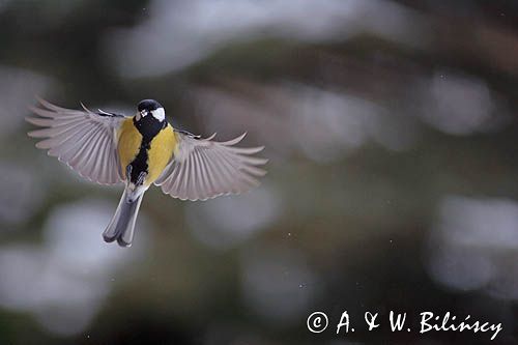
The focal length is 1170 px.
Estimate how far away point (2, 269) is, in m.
1.05
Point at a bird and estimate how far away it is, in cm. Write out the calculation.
Pixel: (144, 157)
Edge pixels: (28, 133), (258, 180)
Apparent size = sqrt((258 - 28)**2 + (180 - 133)**2) = 235 px
Actual size ~ 21.0 cm
Depth = focal length * actual size / apparent size = 1170 * 21.0 / 235 = 104.6 cm
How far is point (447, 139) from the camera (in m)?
1.12
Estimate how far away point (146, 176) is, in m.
1.05
